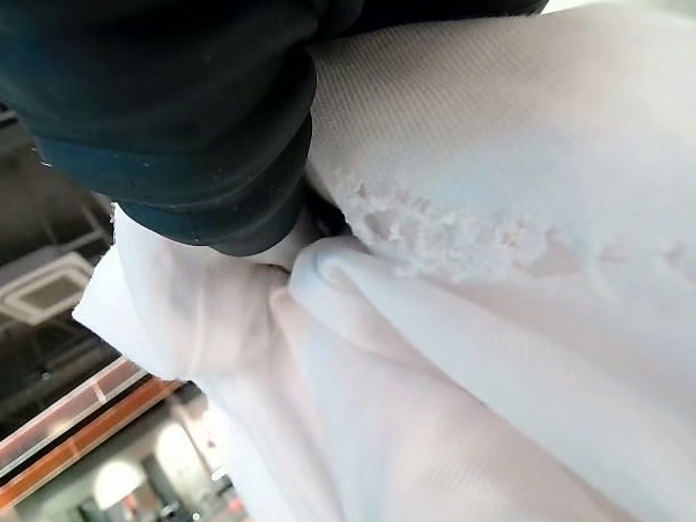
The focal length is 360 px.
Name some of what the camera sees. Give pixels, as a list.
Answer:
- cloth (490, 329)

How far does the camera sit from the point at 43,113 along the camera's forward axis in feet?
0.209

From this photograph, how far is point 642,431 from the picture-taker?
8.0 centimetres

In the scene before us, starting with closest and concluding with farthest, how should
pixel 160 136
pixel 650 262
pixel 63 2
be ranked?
pixel 63 2 → pixel 160 136 → pixel 650 262

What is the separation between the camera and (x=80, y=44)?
0.053m

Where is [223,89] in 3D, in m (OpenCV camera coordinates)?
(-0.023, -0.031, 0.067)

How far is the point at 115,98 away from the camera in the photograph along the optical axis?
0.195 ft

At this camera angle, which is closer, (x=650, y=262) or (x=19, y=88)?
(x=19, y=88)

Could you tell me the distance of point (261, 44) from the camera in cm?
6.5

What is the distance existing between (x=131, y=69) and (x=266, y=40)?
23 mm

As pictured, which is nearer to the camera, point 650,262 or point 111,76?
point 111,76

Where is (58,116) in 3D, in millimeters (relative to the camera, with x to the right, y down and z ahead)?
(-52, -26, 64)

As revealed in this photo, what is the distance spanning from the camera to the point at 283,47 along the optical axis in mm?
71

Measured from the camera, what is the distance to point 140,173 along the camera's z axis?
0.073 meters

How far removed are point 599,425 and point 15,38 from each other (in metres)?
0.127

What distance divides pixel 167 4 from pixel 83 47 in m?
0.014

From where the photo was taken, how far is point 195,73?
61mm
